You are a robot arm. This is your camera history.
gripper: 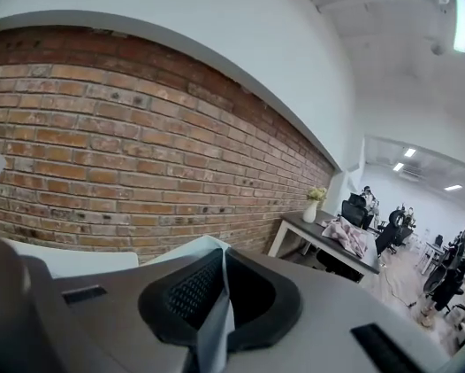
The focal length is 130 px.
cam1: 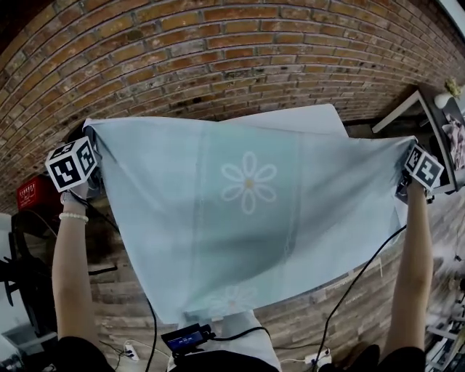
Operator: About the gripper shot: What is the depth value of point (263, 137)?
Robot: Approximately 76.8 centimeters.
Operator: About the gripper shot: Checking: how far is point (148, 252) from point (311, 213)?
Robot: Approximately 118.7 centimeters.
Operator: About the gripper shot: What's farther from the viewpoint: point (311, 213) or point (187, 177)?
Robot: Point (311, 213).
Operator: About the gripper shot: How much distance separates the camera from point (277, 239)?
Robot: Approximately 109.9 centimeters.
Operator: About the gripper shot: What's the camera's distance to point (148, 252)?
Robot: Approximately 55.2 centimeters.
